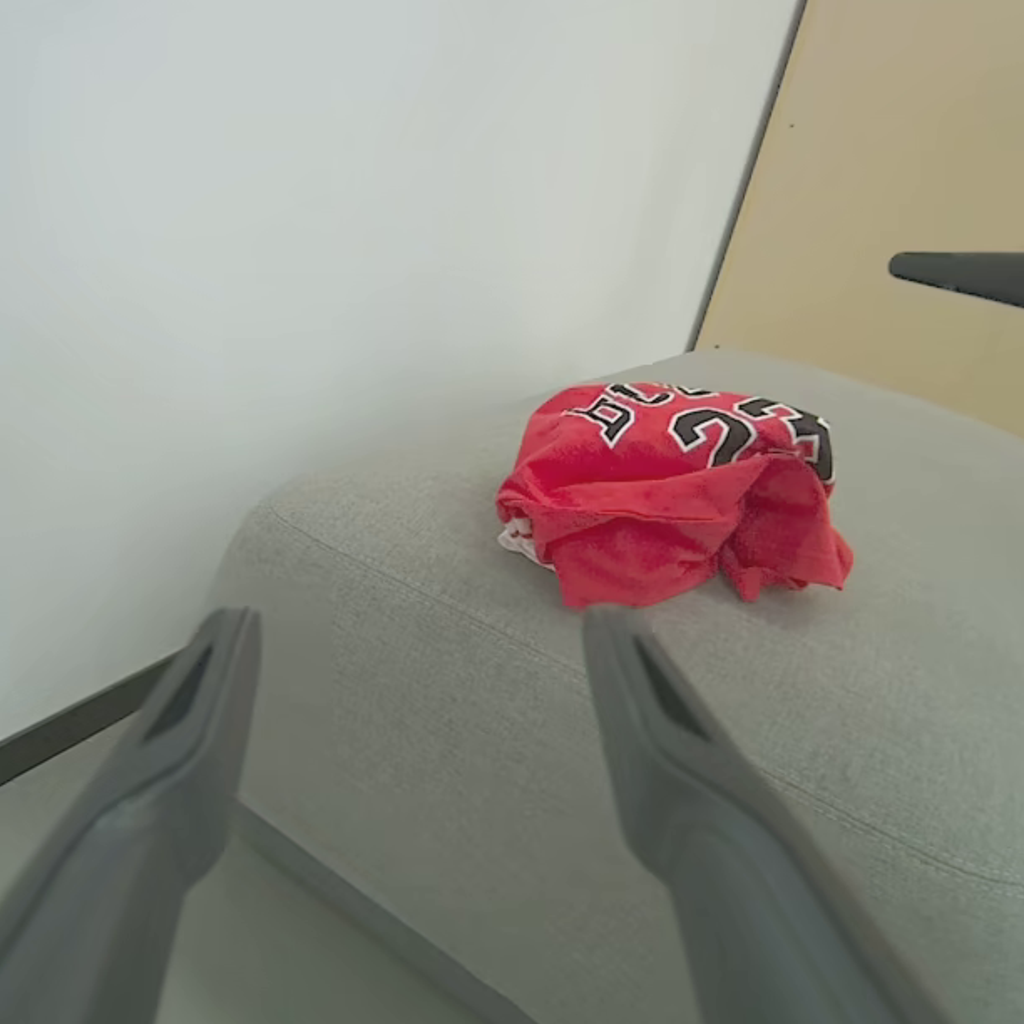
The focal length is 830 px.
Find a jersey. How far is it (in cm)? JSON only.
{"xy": [671, 487], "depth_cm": 42.5}
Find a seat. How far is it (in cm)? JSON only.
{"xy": [872, 725], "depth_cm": 40.6}
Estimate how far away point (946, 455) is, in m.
0.819
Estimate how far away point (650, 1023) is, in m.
0.430
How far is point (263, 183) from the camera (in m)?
0.695
